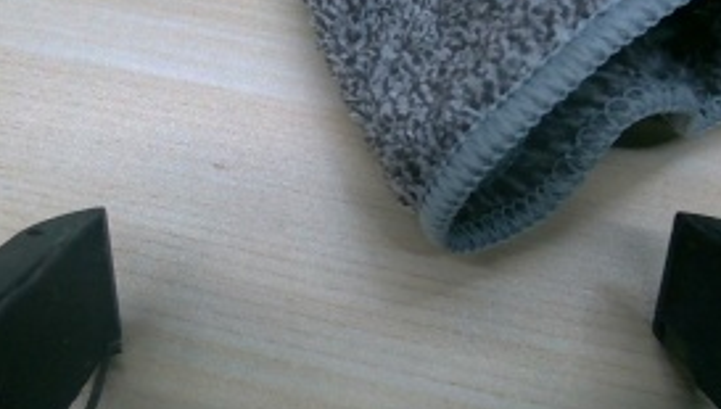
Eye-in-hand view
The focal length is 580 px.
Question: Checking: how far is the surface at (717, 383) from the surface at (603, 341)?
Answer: That's roughly 2.2 centimetres.

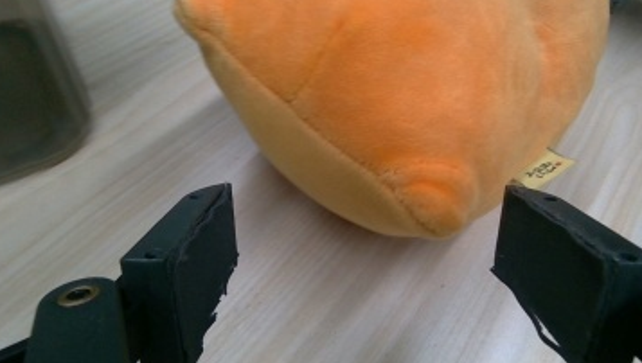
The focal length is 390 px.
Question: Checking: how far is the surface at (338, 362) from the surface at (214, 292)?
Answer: That's roughly 6.6 centimetres.

